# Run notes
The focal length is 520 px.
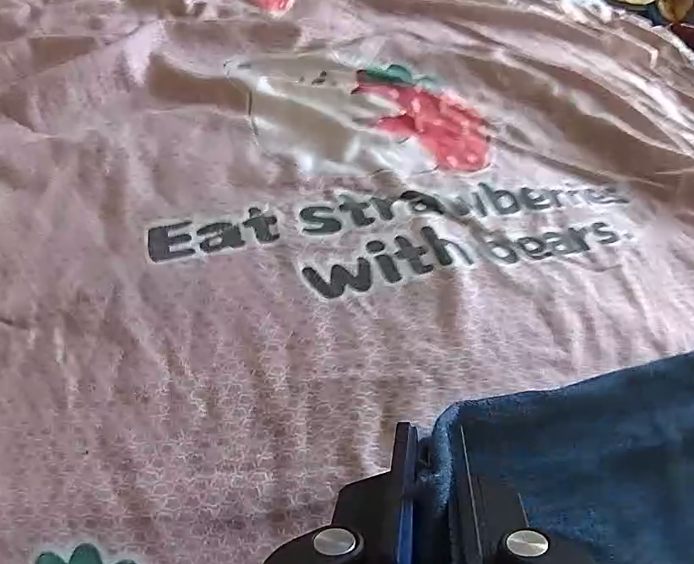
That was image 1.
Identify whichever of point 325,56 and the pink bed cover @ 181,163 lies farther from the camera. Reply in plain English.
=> Looks like point 325,56.
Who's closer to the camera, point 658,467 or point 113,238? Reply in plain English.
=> Point 658,467.
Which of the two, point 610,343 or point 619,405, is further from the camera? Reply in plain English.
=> Point 610,343 is the more distant one.
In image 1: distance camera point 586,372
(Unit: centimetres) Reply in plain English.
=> Close to 18.7 cm.
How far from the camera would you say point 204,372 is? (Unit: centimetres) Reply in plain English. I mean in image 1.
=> Roughly 16.6 cm.
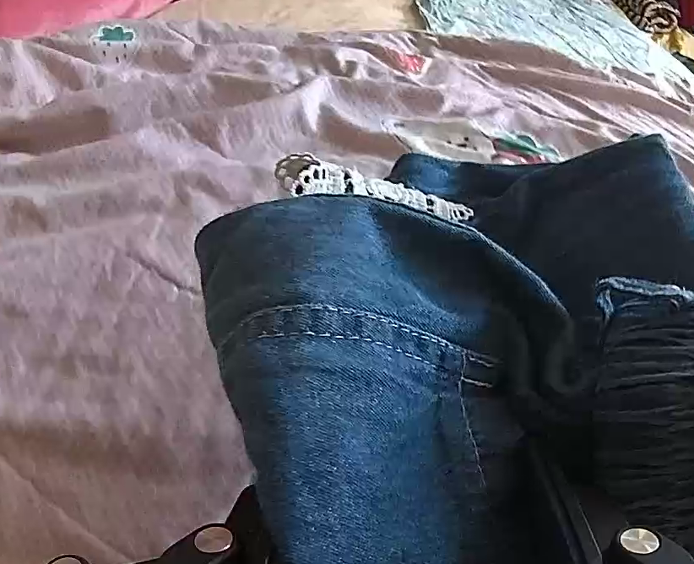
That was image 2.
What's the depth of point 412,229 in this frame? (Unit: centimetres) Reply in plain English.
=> Approximately 12.7 cm.
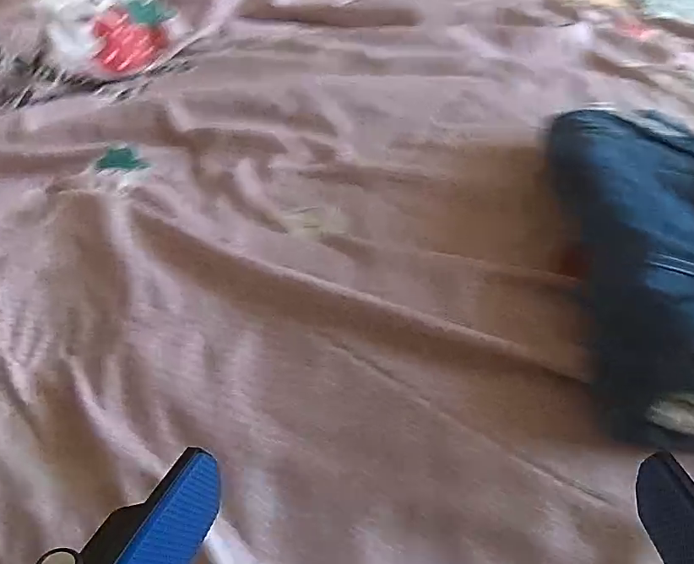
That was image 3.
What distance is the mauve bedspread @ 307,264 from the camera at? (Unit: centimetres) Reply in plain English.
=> About 23.5 cm from the camera.
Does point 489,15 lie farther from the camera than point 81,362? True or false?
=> True
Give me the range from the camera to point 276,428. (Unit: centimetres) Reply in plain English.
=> Maybe 18.4 cm.
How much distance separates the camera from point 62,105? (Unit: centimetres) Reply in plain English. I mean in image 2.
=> Maybe 34.4 cm.
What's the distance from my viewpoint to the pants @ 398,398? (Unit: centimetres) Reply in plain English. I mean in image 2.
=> It's roughly 10.3 cm from the lens.
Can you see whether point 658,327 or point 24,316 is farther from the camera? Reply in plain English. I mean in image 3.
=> Point 24,316 is more distant.
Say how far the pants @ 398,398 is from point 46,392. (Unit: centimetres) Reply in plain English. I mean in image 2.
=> Looks like 17.9 cm.
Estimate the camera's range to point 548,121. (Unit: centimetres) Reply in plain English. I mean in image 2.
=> 40.6 cm or so.
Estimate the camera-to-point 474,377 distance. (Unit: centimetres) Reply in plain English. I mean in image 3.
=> About 19.1 cm from the camera.
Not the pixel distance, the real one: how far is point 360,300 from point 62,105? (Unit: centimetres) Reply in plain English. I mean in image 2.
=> Just about 35.6 cm.
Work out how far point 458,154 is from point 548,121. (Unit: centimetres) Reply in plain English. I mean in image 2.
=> ~11.7 cm
